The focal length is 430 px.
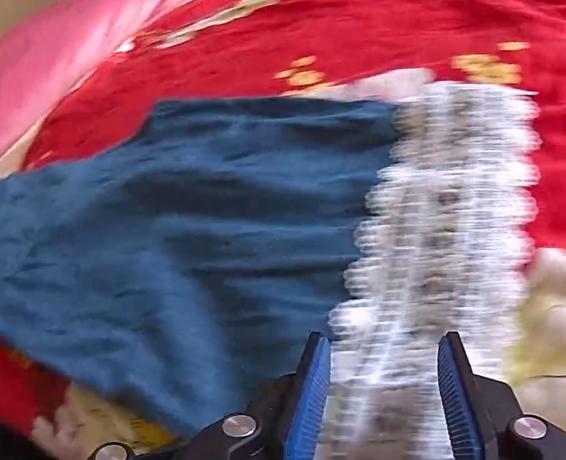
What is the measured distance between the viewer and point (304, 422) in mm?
84

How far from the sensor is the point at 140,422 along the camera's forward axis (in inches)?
8.14

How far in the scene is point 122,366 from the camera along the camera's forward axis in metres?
0.208

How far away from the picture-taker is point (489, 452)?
2.55 inches

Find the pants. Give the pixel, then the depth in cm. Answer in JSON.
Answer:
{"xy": [186, 217], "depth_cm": 25.9}

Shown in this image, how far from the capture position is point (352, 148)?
0.761 feet

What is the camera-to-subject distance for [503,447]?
0.066 meters

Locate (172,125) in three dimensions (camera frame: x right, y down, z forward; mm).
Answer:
(-91, -83, 330)

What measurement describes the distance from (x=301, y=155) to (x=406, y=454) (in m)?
0.172

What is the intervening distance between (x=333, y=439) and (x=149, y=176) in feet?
0.707

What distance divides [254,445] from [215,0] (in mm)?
771

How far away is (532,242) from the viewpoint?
0.155 m

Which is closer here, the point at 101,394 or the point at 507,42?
the point at 101,394

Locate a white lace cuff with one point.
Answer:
(449, 189)

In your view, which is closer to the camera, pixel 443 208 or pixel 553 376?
pixel 553 376

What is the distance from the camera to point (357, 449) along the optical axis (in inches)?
5.21

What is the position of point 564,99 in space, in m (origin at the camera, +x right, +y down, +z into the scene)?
(0.159, -0.079, 0.202)

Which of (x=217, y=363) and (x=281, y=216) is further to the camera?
(x=281, y=216)

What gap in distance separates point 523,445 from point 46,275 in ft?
1.123

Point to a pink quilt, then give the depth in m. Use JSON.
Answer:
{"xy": [31, 64], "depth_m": 0.783}
